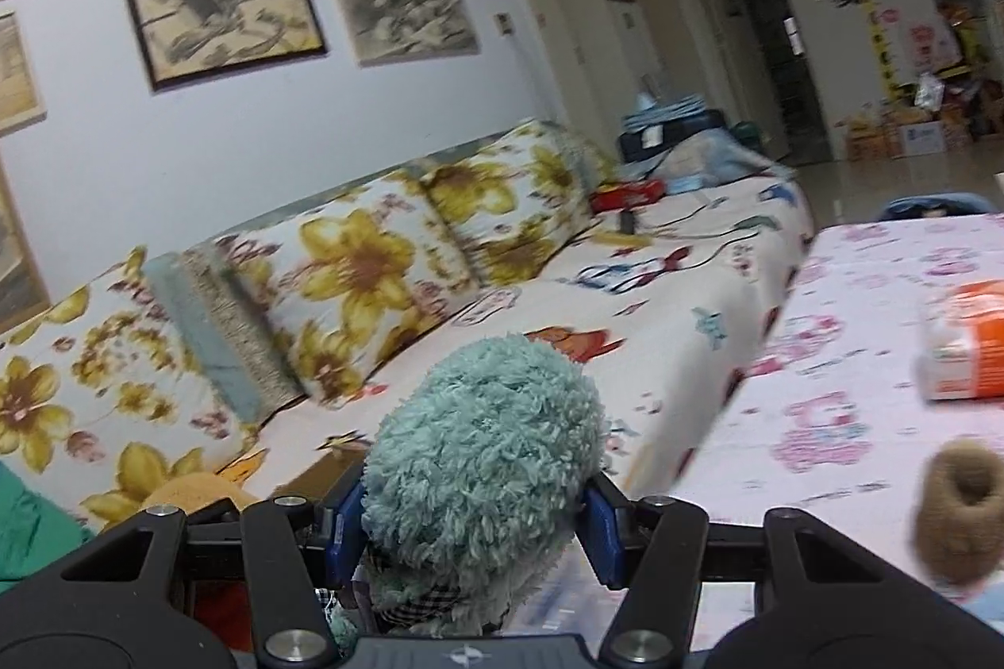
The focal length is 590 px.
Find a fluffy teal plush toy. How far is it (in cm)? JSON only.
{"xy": [475, 475], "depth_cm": 10.4}
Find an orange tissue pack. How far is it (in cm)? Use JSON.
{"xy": [969, 340], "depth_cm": 27.5}
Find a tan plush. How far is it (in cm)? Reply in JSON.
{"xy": [969, 508], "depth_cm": 18.3}
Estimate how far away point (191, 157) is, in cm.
111.3
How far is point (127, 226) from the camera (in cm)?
100.7
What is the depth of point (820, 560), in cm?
7.3
